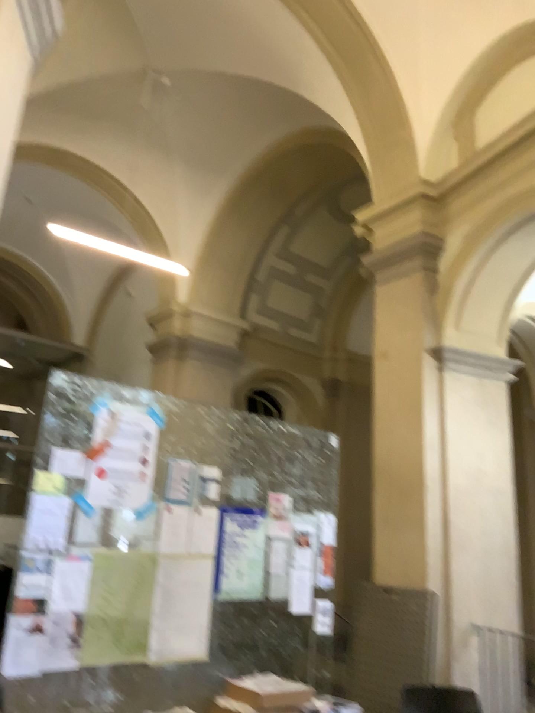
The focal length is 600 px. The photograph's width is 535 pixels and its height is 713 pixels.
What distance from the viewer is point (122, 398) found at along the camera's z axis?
3820 millimetres

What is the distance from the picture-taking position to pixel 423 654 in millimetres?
3428

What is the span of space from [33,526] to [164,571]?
887 millimetres

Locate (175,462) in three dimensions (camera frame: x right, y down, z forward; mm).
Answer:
(-619, 717, 3967)

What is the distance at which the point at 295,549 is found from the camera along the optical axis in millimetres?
4496

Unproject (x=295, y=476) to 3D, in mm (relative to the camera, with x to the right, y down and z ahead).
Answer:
(208, 947, 4641)

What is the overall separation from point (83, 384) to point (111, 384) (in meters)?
0.21

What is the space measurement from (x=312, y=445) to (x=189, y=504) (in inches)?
48.8

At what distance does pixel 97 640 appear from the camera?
11.1 feet

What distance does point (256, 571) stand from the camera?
425 cm

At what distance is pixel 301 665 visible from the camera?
13.6ft

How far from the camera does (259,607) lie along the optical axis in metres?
4.19

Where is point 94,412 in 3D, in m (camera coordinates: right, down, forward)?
(-1.06, 0.35, 3.63)

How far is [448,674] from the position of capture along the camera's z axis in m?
3.31

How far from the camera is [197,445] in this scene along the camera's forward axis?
4109 mm

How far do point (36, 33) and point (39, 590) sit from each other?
316 centimetres
